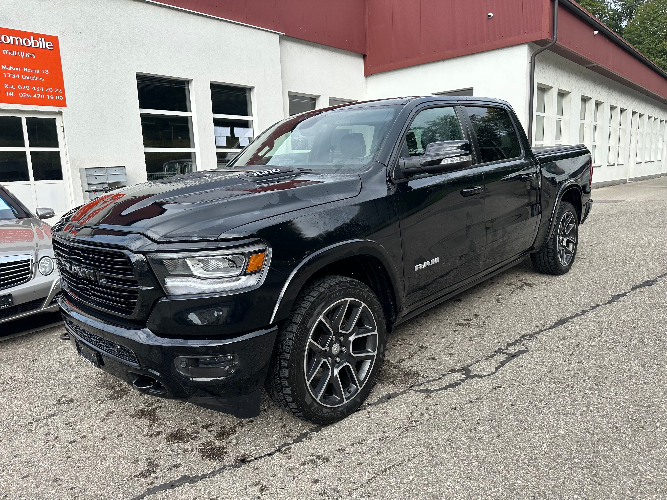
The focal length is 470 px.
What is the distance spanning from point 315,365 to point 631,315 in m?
3.09

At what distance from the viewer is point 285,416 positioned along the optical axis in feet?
9.16

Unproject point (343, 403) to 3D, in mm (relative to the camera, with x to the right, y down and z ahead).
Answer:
(53, 864, 2652)

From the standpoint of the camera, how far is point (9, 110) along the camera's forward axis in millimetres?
8023

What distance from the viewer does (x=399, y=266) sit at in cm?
299

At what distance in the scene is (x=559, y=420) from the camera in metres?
2.55

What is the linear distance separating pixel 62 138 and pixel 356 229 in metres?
8.04

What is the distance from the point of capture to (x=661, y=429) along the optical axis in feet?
7.98

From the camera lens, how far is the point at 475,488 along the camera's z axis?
2080 mm

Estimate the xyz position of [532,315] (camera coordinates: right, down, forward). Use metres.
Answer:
(1.77, 0.58, 4.18)

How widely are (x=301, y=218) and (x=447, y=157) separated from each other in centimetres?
121

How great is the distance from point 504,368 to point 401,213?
1.28m

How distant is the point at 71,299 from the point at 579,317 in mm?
3904

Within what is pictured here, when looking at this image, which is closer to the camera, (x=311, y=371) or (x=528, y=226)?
(x=311, y=371)

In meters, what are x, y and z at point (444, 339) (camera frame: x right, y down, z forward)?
(0.88, 0.71, 3.75)

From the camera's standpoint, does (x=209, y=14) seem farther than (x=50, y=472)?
Yes

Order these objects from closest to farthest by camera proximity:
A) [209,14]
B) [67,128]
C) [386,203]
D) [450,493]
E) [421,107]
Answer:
[450,493]
[386,203]
[421,107]
[67,128]
[209,14]

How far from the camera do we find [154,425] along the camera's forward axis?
276 centimetres

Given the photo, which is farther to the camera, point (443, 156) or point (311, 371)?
point (443, 156)

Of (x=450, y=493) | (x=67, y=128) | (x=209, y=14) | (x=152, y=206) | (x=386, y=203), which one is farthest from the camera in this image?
(x=209, y=14)

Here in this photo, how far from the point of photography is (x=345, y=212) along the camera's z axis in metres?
2.64

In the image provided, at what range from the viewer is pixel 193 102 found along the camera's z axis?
34.1 feet

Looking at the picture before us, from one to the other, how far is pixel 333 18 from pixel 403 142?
12.4 m
